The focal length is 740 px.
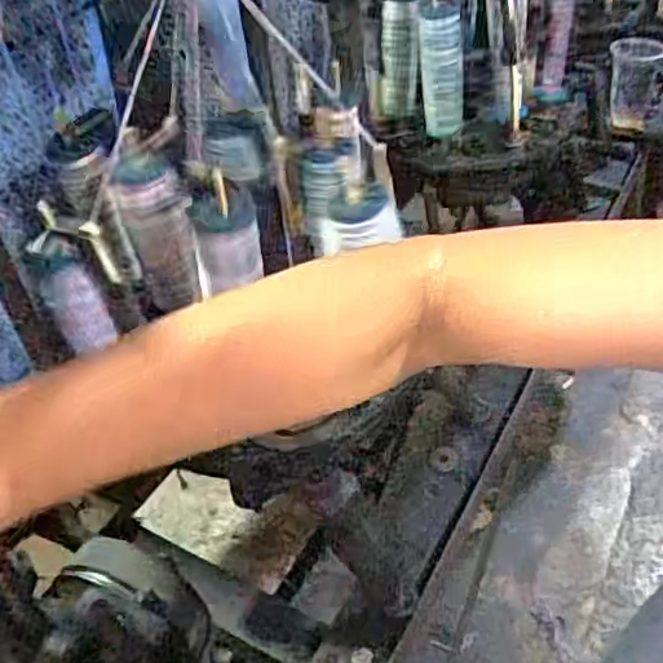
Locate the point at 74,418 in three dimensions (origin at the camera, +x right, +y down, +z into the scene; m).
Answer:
(-0.085, 0.028, 0.258)

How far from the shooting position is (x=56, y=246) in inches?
19.54

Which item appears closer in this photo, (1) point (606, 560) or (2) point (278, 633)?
(2) point (278, 633)

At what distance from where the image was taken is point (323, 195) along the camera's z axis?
0.573 m

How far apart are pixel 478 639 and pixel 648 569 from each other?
1.100 ft

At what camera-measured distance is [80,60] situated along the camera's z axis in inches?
29.80

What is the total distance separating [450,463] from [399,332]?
503mm

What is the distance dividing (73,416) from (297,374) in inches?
3.33

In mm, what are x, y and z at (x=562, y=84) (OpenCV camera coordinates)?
(304, -325, 941)

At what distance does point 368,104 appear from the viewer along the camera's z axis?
87.4 centimetres

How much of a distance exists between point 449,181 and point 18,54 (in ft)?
1.521

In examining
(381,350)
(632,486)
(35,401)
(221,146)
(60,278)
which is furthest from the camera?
(632,486)

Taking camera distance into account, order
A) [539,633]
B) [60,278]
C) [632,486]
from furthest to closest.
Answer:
[632,486] → [539,633] → [60,278]

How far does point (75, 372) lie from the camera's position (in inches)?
10.50

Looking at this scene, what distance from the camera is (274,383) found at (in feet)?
0.975

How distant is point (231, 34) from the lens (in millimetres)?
546

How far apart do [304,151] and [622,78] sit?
85.1cm

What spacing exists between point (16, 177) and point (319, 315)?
53.3 centimetres

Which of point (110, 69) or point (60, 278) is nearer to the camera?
point (60, 278)

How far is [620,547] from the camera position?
1.332 m

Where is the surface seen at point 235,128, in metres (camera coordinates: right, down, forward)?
(-0.077, -0.164, 0.601)

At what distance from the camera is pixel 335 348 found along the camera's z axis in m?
0.301

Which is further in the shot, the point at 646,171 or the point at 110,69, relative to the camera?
the point at 646,171
